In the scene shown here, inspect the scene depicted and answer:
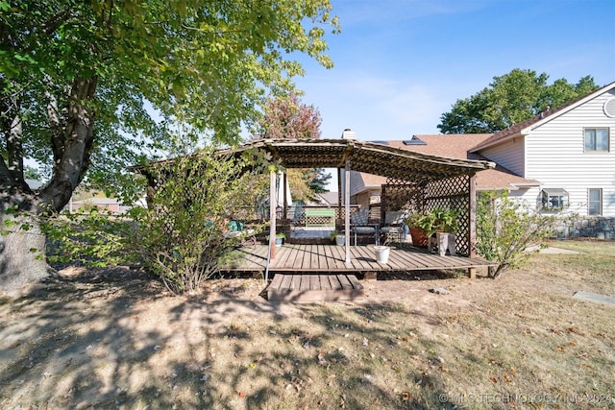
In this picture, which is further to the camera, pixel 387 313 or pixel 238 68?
pixel 238 68

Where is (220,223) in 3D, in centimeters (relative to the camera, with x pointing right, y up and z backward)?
(-152, -32, -450)

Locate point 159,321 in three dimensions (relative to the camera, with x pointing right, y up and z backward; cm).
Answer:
(-207, -163, -362)

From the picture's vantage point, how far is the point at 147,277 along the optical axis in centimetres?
564

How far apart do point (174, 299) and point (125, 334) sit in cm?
106

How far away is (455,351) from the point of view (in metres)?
2.93

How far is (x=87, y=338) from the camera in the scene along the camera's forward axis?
3211 mm

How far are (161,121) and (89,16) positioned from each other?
12.2 ft

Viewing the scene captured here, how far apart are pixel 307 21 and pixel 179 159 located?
19.5ft

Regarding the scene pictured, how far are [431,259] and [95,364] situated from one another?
6157 millimetres

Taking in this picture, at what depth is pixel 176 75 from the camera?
241 centimetres

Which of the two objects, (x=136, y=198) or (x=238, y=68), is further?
(x=238, y=68)

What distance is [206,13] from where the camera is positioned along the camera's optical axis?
5.63m

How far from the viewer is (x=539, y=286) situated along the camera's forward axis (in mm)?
5156

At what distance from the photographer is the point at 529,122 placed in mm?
12859

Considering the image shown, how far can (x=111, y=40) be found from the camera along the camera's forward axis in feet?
8.89

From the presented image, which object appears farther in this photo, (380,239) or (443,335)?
(380,239)

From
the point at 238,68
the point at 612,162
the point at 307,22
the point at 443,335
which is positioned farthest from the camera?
the point at 612,162

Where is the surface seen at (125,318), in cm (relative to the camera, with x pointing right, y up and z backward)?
(-262, -163, -371)

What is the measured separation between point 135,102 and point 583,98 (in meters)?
18.3

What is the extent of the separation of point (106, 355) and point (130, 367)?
0.45 m

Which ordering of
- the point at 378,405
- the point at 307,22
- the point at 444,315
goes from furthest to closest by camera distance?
the point at 307,22 → the point at 444,315 → the point at 378,405

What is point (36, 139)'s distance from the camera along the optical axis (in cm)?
696
